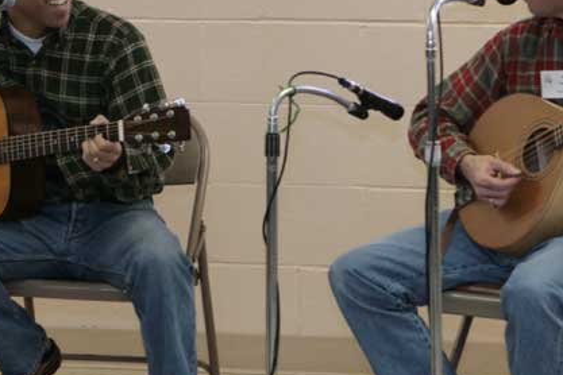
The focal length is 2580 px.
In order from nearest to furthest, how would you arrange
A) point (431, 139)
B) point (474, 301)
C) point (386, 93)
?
point (431, 139) → point (474, 301) → point (386, 93)

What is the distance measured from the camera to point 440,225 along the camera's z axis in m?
5.45

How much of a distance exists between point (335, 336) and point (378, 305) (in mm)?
1755

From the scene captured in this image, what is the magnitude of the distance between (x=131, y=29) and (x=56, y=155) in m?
0.34

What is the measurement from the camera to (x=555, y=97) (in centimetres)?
523

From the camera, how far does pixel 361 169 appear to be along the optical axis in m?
6.87

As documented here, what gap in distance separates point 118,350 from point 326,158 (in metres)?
0.82

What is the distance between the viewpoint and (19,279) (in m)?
5.57

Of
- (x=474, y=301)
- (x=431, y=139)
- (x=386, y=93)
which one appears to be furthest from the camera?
(x=386, y=93)

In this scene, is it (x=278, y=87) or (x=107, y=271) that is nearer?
(x=107, y=271)

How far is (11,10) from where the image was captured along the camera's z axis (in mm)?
5818

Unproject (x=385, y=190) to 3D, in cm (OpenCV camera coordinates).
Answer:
(28, 1, 686)

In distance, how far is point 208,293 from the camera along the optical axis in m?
6.09

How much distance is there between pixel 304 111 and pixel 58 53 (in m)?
1.33

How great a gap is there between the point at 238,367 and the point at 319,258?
40 cm

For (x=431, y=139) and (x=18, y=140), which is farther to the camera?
(x=18, y=140)

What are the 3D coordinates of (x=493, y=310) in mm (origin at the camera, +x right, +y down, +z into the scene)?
(411, 240, 5015)

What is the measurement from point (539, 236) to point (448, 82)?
0.56 m

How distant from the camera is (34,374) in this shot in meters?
5.65

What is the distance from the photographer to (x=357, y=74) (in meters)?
6.80

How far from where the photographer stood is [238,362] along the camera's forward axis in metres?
7.09

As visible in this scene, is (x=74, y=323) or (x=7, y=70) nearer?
(x=7, y=70)

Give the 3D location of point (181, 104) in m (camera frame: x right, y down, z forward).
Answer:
(-0.19, -0.16, 5.03)
